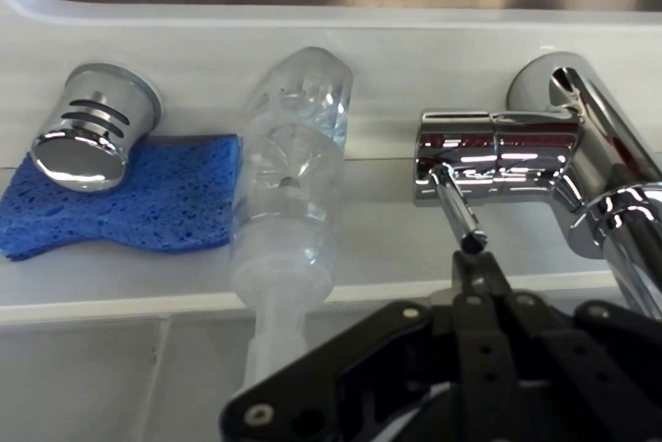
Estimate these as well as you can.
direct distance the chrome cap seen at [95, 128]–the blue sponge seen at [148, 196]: 4.1 cm
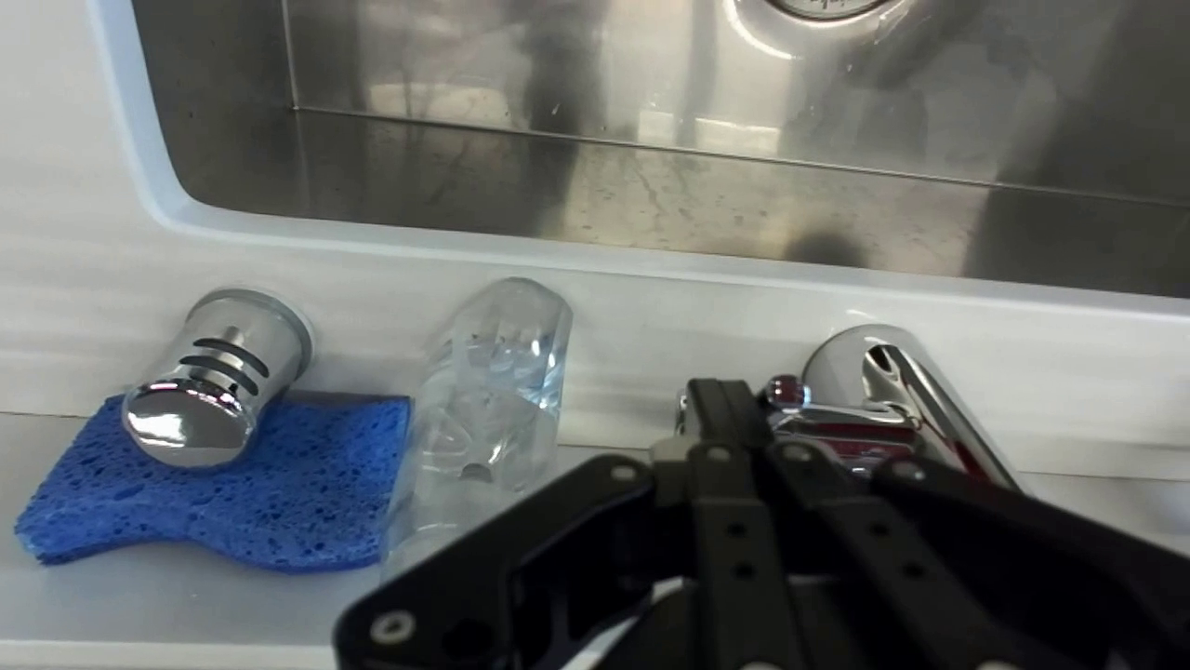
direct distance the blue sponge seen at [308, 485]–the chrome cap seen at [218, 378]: 4.8 cm
